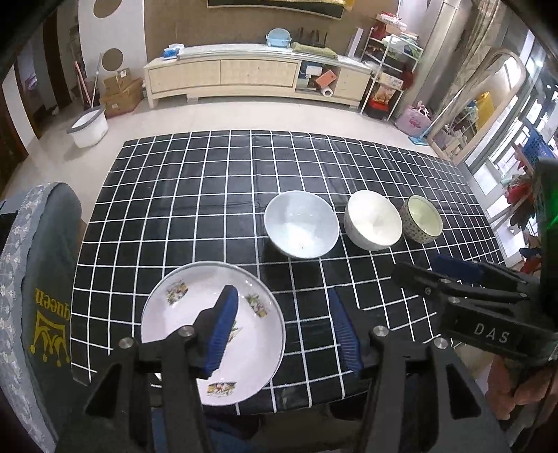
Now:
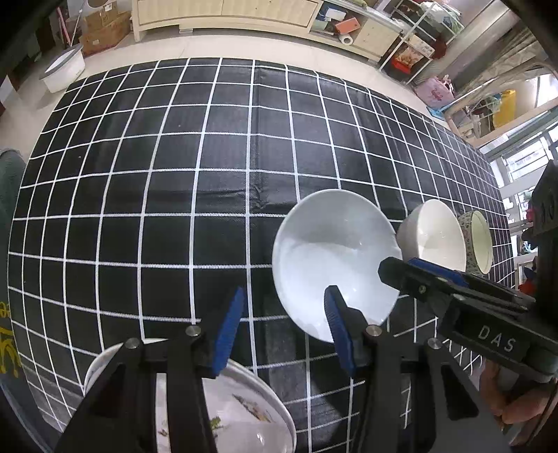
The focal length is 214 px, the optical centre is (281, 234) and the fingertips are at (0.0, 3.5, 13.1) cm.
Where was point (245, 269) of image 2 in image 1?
[253, 238]
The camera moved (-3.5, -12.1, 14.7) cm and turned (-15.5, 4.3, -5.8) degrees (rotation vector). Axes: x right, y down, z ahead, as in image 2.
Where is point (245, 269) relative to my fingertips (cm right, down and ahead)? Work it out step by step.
Same point in image 1: (253, 238)
Lens distortion: small
Without the rotation = (253, 238) rotated by (15.5, -4.3, 5.8) degrees = (238, 175)
Shift in y = 175 - 269 = -94 px
Pixels from centre = 175 - 234 = -59 px
Depth = (focal length * move down - pixels from centre * move ahead) / shift = (214 * (-12.1) - (-59) * 14.7) / (-94) = (-2589.4 - (-867.3)) / (-94) = -1722.1 / (-94) = 18.3 cm
Right of the camera ≈ -3.2 cm
Down from the camera ≈ 3.1 cm
From the fingertips = (right, down, depth) - fingertips = (-3.2, 3.1, 18.3) - (0.0, 3.5, 13.1) = (-3.2, -0.4, 5.2) cm
Between the fingers? no
